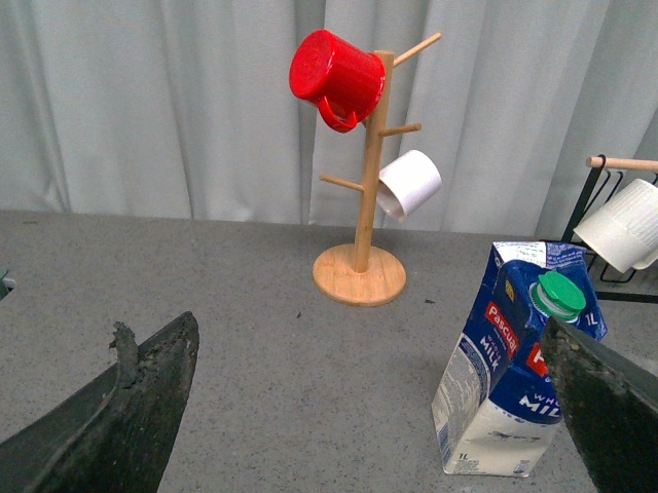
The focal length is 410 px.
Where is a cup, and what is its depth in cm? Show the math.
Location: (409, 180)
Opposite edges: (381, 205), (431, 161)
Apparent size = √((431 - 381)² + (205 - 161)²) = 67 px
Actual size ≈ 8.4 cm
Depth = focal length × actual size / apparent size = 410 × 8.4 / 67 = 51.4 cm
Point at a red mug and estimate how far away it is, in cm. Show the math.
Location: (339, 77)
Opposite edges: (292, 60), (377, 103)
Apparent size = √((377 - 292)² + (103 - 60)²) = 95 px
Actual size ≈ 9.2 cm
Depth = focal length × actual size / apparent size = 410 × 9.2 / 95 = 39.7 cm
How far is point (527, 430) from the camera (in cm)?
29.0
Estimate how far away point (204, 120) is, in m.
0.605
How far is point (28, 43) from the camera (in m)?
0.550
